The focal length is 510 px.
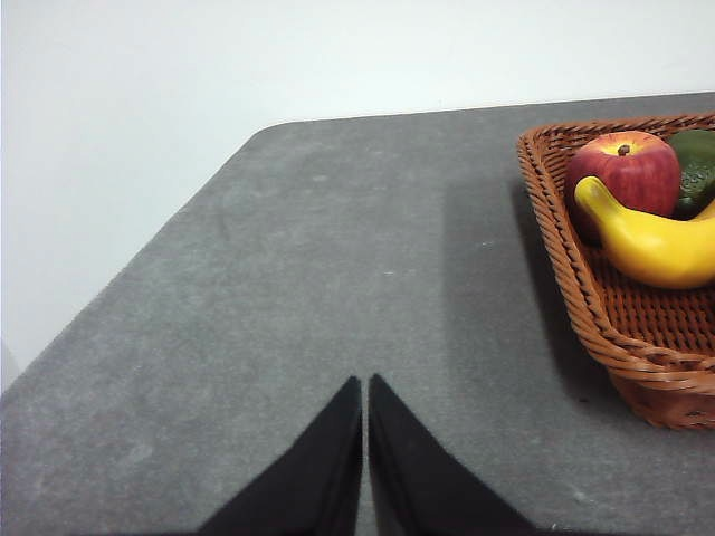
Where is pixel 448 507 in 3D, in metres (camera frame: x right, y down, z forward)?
(0.011, 0.033, 0.071)

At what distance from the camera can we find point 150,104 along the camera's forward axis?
2.452 feet

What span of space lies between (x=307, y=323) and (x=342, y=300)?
1.24 inches

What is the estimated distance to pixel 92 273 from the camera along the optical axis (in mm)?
888

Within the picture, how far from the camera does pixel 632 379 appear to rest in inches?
7.82

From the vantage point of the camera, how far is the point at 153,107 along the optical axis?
74.9cm

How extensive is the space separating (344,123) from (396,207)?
0.299 m

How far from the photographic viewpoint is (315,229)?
1.465 ft

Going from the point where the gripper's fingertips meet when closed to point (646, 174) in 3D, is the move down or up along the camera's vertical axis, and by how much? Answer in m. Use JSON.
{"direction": "up", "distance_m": 0.087}

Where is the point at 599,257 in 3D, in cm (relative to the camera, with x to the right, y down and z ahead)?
(15.5, -0.8, 33.8)

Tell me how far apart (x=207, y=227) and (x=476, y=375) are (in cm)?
30.0

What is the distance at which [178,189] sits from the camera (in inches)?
31.79

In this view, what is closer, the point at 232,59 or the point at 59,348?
the point at 59,348

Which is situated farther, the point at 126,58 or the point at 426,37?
the point at 126,58

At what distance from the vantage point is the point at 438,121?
2.211 ft

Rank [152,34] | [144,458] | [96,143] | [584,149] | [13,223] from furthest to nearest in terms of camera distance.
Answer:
[13,223], [96,143], [152,34], [584,149], [144,458]

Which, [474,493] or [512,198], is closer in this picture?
[474,493]

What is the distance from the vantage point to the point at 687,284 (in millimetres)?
283

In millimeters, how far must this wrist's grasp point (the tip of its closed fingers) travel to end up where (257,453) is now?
152

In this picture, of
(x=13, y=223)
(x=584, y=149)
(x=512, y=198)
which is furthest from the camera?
(x=13, y=223)

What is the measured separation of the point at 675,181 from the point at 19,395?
16.67 inches

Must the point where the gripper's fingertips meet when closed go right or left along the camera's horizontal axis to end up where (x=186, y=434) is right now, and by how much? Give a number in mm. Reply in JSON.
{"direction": "left", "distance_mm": 95}

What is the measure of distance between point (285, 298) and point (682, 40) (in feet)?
1.973

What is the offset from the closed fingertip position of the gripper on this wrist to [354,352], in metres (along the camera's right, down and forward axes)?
(-0.008, 0.021, 0.183)

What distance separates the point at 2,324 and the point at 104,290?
72.2 cm

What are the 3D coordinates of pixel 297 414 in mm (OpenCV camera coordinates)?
(-36, 78, 269)

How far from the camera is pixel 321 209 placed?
0.479m
